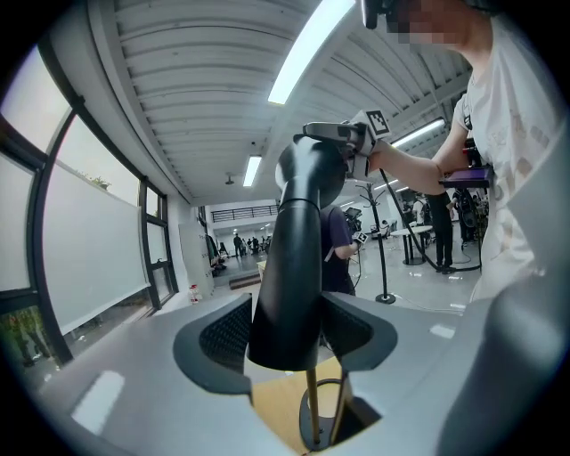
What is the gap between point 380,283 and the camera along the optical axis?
2173 millimetres

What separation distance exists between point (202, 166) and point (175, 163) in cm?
53.8

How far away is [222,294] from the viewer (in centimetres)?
299.5

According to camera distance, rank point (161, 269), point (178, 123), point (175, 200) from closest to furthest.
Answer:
point (178, 123), point (161, 269), point (175, 200)

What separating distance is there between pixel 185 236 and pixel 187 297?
4.258ft

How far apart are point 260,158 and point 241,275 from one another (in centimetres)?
332.8

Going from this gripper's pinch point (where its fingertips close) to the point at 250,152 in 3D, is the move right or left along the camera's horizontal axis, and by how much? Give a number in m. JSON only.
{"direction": "left", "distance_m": 0.683}

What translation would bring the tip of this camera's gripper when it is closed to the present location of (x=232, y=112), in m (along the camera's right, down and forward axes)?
(-0.702, -1.590, 1.289)

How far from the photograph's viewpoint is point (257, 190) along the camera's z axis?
4.309m

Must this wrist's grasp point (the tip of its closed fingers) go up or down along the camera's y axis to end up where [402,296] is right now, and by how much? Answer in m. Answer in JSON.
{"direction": "down", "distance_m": 1.015}

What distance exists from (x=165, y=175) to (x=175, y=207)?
86.0 centimetres

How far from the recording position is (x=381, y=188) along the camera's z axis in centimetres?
511.0

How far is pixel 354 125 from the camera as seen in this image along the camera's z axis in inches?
8.30

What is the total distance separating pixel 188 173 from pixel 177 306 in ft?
8.735

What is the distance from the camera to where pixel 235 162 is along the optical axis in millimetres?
2604

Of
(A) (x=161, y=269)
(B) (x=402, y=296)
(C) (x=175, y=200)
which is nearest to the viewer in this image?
(B) (x=402, y=296)

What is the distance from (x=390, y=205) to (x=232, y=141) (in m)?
5.683

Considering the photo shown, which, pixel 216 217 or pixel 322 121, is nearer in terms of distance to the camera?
pixel 322 121

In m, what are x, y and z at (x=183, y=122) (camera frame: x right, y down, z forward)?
(-1.371, -1.422, 1.267)

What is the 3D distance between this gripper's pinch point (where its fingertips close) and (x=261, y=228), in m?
5.029

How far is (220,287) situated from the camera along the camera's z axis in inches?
137.79

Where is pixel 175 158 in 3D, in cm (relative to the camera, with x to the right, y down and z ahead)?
(-200.8, -126.4, 189.3)

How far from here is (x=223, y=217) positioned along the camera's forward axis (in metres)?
4.571

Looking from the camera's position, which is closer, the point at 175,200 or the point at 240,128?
the point at 240,128

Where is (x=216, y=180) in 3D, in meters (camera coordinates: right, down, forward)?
(-1.742, -1.222, 3.123)

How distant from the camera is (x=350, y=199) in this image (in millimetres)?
5011

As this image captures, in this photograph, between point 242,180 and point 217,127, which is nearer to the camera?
point 217,127
